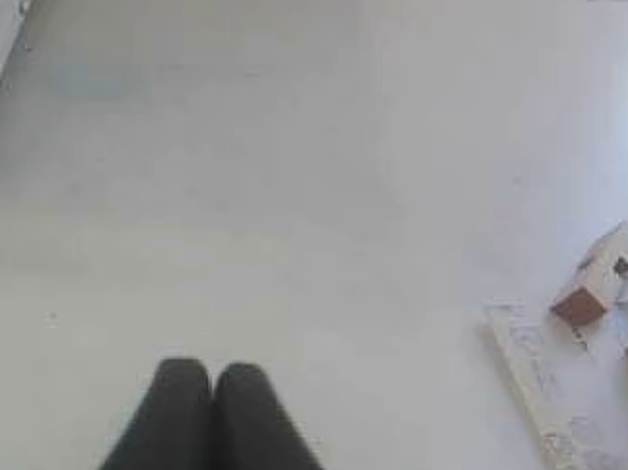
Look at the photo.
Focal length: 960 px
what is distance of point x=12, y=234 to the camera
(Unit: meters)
It's roughly 0.380m from the lens.
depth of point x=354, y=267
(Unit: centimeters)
The camera is 38.9cm from point x=354, y=267.
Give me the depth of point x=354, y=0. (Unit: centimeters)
Roughly 58.8cm from the viewpoint.
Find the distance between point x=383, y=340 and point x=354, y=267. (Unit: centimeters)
approx 4.2cm
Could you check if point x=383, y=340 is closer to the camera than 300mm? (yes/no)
no
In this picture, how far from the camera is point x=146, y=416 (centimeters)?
Somewhere near 9.5cm.
